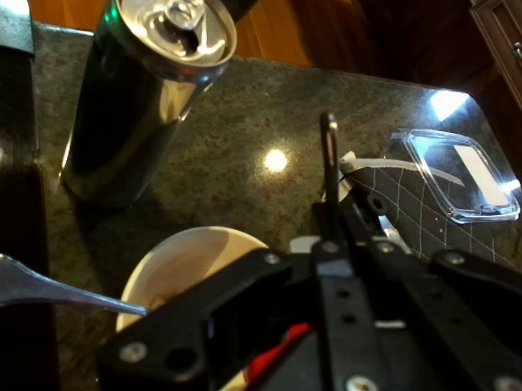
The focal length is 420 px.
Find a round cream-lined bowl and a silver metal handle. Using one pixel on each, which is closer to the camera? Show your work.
Round cream-lined bowl: pixel (196, 255), depth: about 25.2 cm
Silver metal handle: pixel (18, 286), depth: about 11.6 cm
Compare the depths: 11.6 < 25.2
Answer: silver metal handle
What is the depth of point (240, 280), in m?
0.109
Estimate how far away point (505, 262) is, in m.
0.487
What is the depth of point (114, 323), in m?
0.259
